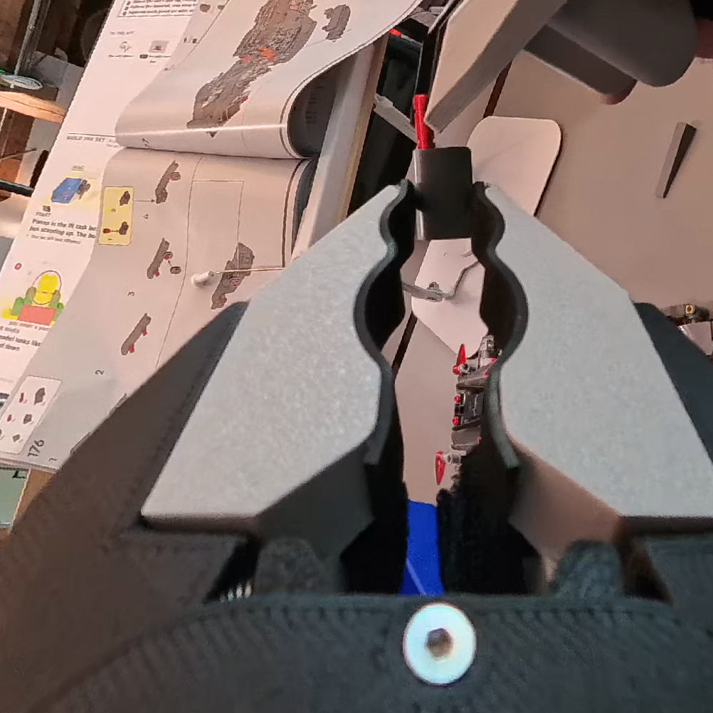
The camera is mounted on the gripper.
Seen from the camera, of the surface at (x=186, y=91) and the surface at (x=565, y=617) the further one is the surface at (x=186, y=91).
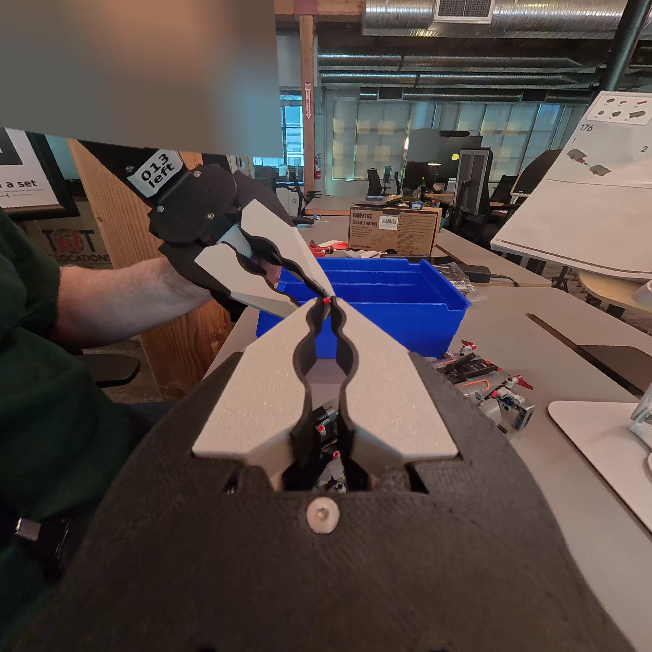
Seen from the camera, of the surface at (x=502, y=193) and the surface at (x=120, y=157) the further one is the surface at (x=502, y=193).
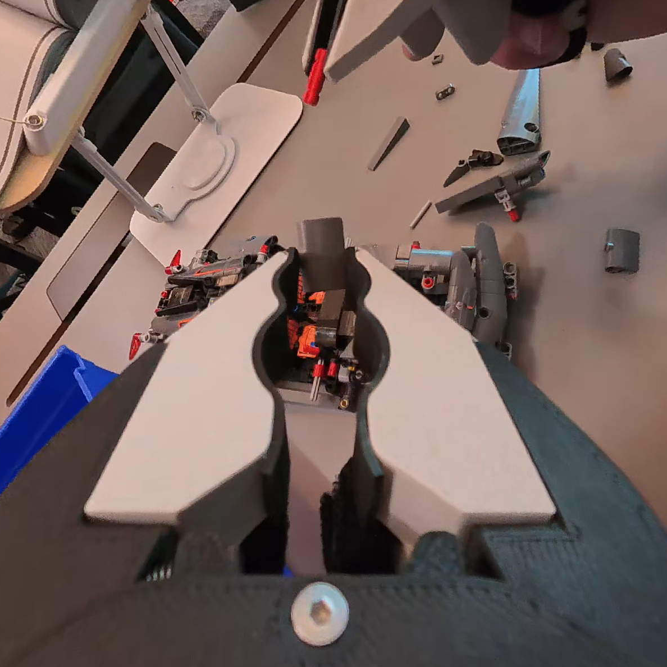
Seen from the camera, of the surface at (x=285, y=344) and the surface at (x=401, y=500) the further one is the surface at (x=285, y=344).
